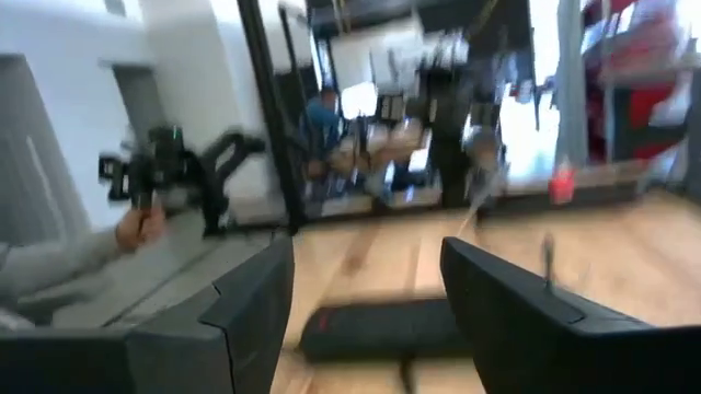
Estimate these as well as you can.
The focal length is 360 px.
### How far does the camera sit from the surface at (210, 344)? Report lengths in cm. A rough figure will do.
Around 5 cm.

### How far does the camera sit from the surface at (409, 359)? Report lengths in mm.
Around 352 mm.

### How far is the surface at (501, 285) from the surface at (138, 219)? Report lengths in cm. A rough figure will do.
Around 58 cm.

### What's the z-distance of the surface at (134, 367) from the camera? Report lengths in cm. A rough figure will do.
Around 3 cm.

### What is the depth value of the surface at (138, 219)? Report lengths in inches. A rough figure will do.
Around 21 in.

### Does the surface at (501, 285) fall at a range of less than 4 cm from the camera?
No.

